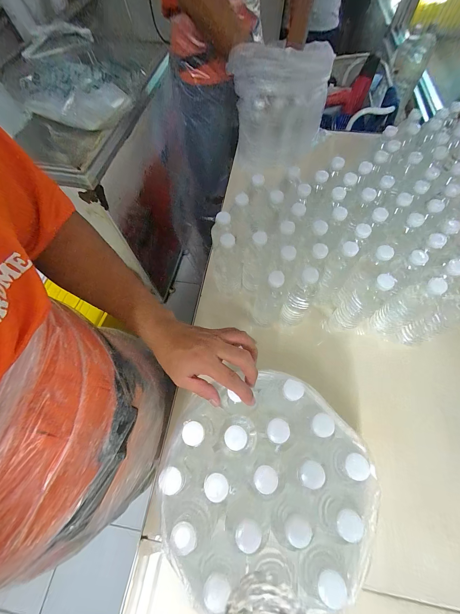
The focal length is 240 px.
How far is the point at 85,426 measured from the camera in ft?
0.763

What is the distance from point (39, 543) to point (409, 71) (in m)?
1.730

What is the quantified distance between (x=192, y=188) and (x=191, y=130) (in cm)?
30.0

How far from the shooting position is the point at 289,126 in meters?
0.700

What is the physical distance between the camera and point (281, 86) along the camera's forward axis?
0.619 metres

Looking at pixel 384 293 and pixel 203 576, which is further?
pixel 384 293

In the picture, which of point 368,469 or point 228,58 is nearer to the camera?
point 368,469

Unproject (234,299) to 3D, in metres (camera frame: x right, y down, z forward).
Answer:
(0.012, -0.018, 0.582)

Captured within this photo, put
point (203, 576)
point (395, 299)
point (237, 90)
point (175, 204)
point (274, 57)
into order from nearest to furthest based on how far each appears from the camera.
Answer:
point (203, 576) → point (395, 299) → point (274, 57) → point (237, 90) → point (175, 204)

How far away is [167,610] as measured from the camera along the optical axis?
1.023ft

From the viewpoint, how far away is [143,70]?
0.794 m

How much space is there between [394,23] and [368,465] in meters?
2.620

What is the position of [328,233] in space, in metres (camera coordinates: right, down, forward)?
(0.203, -0.151, 0.488)

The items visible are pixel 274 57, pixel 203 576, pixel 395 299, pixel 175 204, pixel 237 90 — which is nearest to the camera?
pixel 203 576

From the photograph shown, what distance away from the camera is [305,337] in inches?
26.12

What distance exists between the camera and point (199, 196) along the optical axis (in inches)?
48.64

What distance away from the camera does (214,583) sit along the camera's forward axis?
0.799ft

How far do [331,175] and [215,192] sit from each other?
2.350ft

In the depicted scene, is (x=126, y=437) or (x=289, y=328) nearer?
(x=126, y=437)

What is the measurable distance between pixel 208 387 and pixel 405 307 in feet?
1.331

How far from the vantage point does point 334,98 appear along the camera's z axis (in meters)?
1.065

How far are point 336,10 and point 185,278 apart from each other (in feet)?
6.127

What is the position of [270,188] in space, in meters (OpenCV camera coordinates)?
(0.086, -0.251, 0.502)
